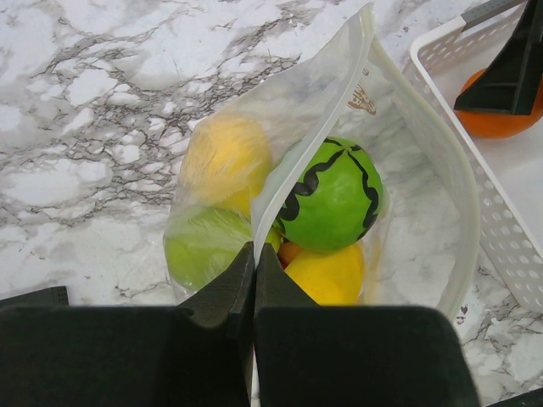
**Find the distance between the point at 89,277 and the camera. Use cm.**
34.6cm

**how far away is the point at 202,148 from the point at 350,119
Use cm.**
20.3cm

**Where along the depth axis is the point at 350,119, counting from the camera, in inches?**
14.8in

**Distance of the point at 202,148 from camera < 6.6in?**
No

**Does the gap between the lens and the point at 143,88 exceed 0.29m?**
Yes

